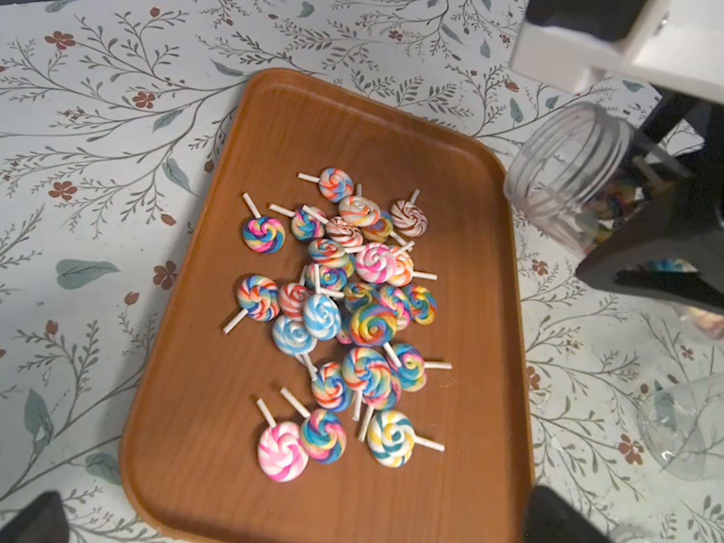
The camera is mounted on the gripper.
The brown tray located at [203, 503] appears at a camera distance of 0.214 meters.
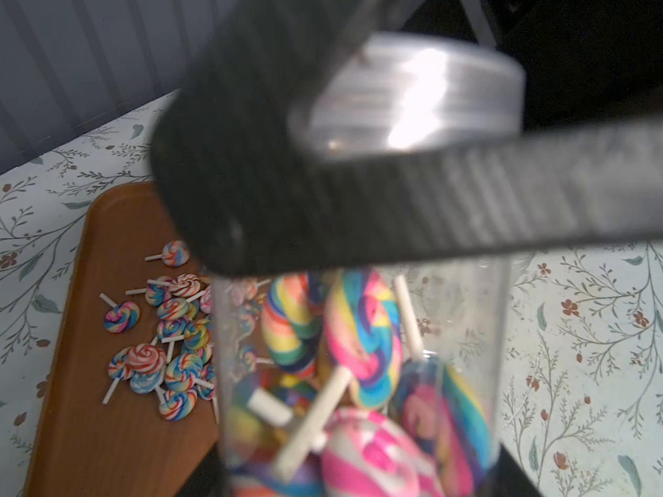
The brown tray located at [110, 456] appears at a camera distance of 0.268 meters.
